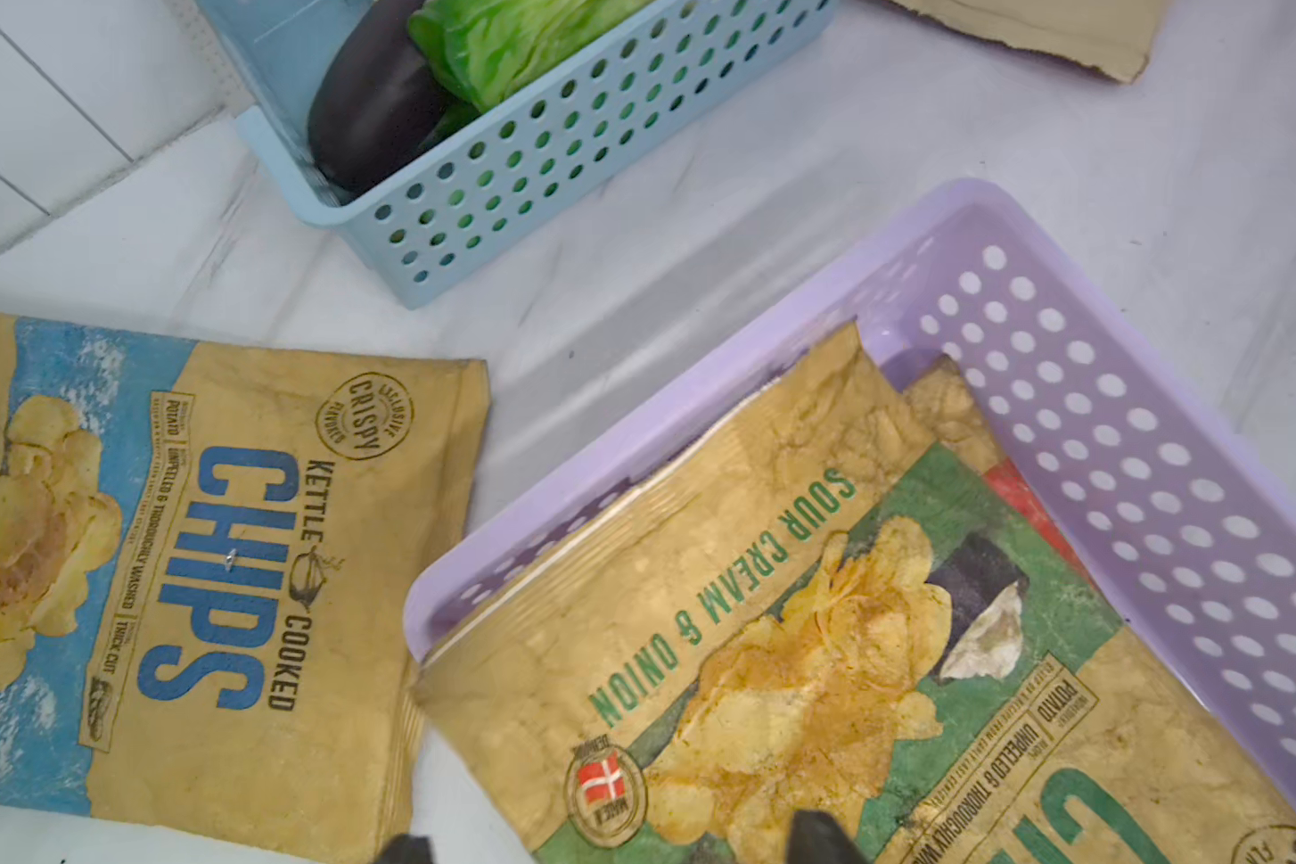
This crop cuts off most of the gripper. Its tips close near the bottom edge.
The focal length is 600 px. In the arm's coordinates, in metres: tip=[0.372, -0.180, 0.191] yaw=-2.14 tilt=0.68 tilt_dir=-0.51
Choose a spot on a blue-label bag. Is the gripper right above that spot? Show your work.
Blue-label bag: at (136, 571)
Spot straight below the gripper: (590, 757)
Offset right in the image ≈ -0.204 m
Offset up in the image ≈ 0.065 m
Image right, in the arm's axes = (cos(yaw), sin(yaw)) = (cos(-2.14), sin(-2.14)) = (-0.539, -0.842)
Image up, in the arm's axes = (-sin(yaw), cos(yaw)) = (0.842, -0.539)
Move = offset right * image right + offset up * image up = -0.204 * (-0.539, -0.842) + 0.065 * (0.842, -0.539) = (0.165, 0.137) m
Target = tip + move = (0.372, -0.180) + (0.165, 0.137) = (0.537, -0.043) m
Length of the move = sqrt(0.165^2 + 0.137^2) = 0.214 m
Lined up (within 0.02 m)? 0.214 >= 0.02, so no
